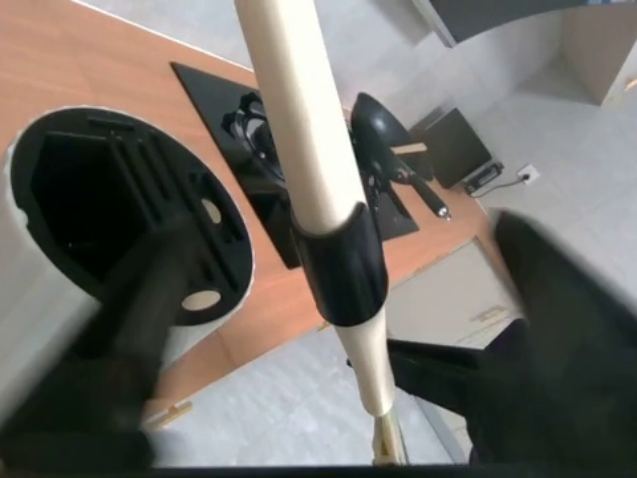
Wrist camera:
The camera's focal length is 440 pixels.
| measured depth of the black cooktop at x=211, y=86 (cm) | 77.5 |
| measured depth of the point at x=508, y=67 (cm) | 151.8 |
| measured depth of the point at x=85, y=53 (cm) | 58.2 |
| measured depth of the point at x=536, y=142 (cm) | 170.8 |
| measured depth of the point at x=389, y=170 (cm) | 92.0 |
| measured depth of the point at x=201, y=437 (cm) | 126.3 |
